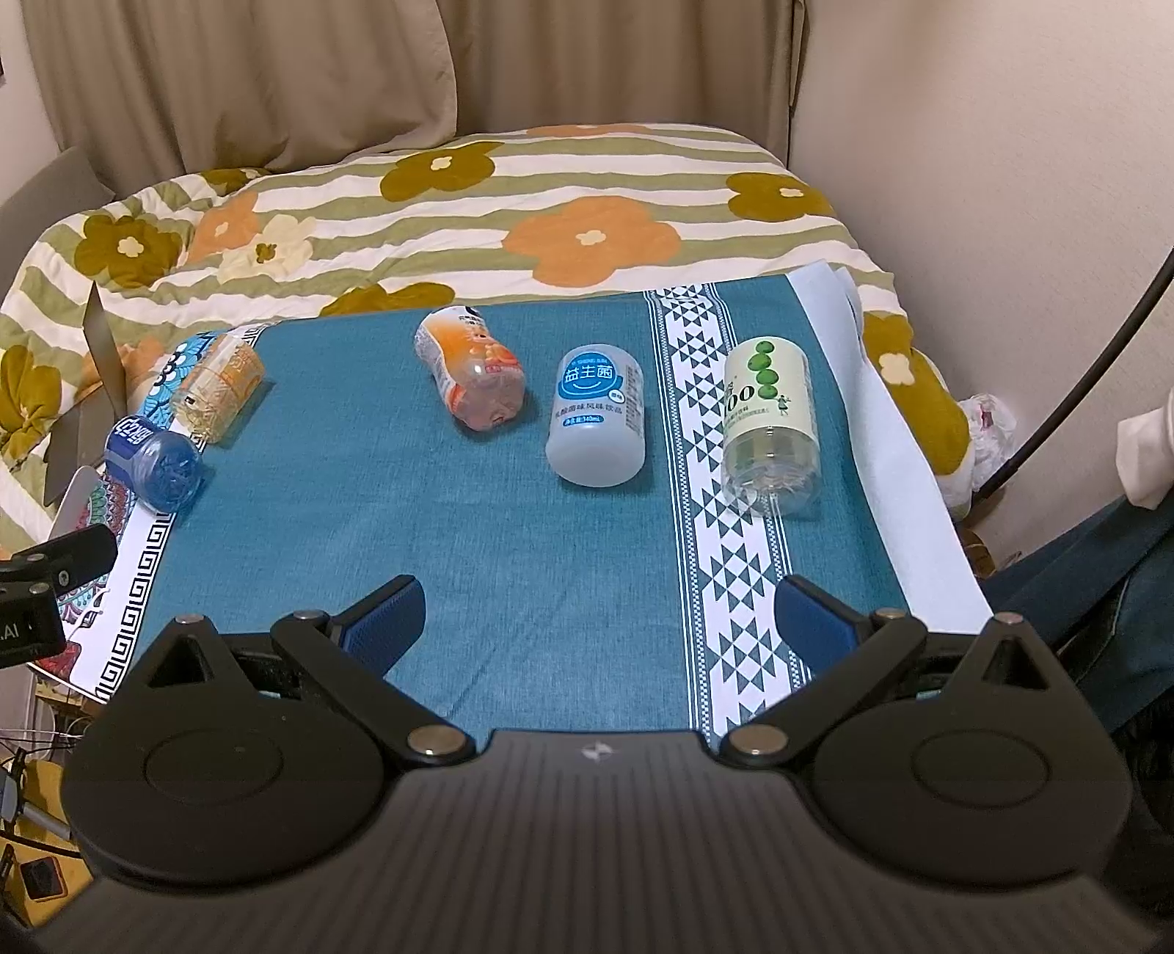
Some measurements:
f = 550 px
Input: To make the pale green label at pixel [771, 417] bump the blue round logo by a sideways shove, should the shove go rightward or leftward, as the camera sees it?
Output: Leftward
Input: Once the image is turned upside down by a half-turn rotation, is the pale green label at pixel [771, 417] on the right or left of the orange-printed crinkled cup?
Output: Left
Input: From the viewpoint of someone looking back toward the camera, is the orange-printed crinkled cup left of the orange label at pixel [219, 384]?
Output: Yes
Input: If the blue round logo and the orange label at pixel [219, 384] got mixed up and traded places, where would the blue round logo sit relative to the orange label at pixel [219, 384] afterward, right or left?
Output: Left
